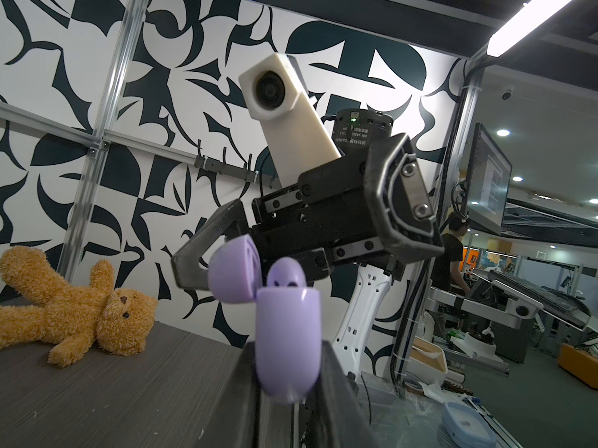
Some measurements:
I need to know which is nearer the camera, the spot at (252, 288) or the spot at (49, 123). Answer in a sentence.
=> Looking at the spot at (252, 288) and the spot at (49, 123), what sits nearer the lens is the spot at (252, 288).
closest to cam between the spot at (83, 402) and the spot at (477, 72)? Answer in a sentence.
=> Looking at the spot at (83, 402) and the spot at (477, 72), what sits nearer the lens is the spot at (83, 402).
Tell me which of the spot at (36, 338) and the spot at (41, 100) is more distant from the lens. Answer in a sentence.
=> From the camera's viewpoint, the farther of the spot at (36, 338) and the spot at (41, 100) is the spot at (41, 100).
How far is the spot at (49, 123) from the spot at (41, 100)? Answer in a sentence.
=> The actual distance between the spot at (49, 123) and the spot at (41, 100) is close to 0.049m.
